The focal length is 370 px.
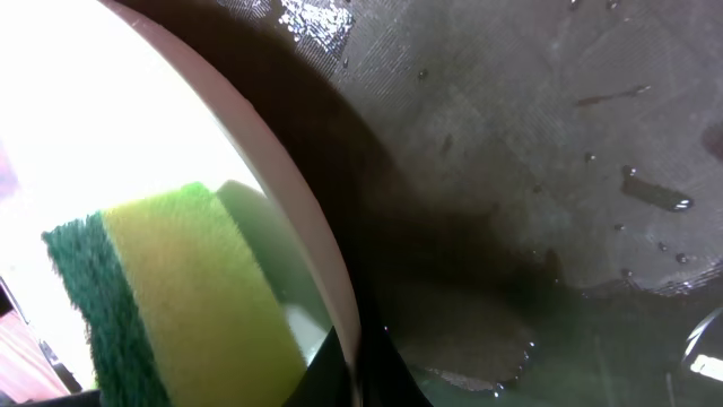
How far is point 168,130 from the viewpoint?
101 millimetres

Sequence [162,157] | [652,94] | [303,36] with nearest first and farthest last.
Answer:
[652,94] → [303,36] → [162,157]

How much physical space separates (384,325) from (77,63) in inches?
4.55

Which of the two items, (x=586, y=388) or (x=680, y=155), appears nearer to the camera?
(x=680, y=155)

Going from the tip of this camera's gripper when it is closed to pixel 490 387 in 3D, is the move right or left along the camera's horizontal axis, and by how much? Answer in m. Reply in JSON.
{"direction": "right", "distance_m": 0.031}

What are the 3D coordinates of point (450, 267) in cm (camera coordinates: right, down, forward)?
(1.9, 1.4, 7.6)

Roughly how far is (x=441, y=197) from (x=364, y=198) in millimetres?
17

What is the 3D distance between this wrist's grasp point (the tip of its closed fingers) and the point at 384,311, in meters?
0.01

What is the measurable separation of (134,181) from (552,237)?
12.1 cm

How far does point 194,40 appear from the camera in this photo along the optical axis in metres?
0.09

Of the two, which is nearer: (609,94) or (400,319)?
(609,94)

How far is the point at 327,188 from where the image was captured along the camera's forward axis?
0.273 ft

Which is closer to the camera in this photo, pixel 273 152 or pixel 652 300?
pixel 652 300

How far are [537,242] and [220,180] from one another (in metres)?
0.08

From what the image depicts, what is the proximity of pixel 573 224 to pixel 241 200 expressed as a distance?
0.254ft

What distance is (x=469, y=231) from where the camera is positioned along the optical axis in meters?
0.07

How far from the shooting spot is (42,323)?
17.0cm

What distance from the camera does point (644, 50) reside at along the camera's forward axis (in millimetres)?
49

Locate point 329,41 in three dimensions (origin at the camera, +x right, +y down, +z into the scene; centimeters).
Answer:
(-0.5, -3.1, 6.9)

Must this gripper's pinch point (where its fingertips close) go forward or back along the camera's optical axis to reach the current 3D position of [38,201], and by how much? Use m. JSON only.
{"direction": "forward", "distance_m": 0.064}

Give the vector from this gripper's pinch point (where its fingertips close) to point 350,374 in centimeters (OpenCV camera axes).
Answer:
(-0.1, -0.1, -2.4)

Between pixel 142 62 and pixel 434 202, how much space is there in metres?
0.08

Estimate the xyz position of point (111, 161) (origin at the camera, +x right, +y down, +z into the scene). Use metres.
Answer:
(-0.083, -0.014, 0.122)

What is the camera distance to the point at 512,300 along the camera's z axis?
72mm

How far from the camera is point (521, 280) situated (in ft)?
0.23

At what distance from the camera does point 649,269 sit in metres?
0.06

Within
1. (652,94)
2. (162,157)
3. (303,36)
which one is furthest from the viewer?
(162,157)
